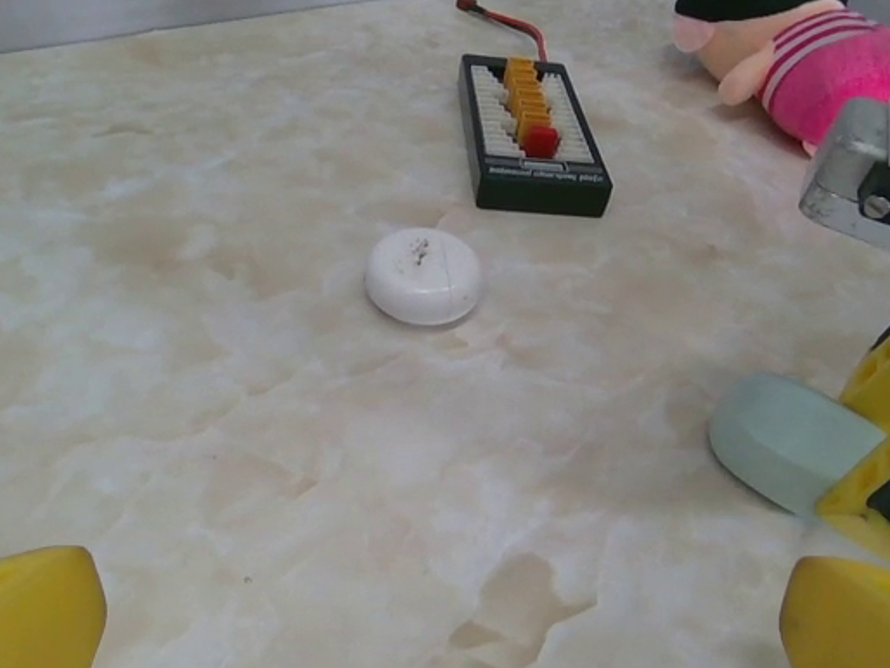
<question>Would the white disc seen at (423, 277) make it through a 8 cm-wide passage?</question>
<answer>Yes.</answer>
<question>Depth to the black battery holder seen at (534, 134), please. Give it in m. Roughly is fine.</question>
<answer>About 0.35 m.</answer>
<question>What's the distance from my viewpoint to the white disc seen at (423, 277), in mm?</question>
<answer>About 271 mm.</answer>
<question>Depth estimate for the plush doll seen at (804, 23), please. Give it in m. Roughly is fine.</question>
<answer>About 0.42 m.</answer>
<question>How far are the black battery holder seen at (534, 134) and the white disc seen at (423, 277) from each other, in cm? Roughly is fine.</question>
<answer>About 13 cm.</answer>
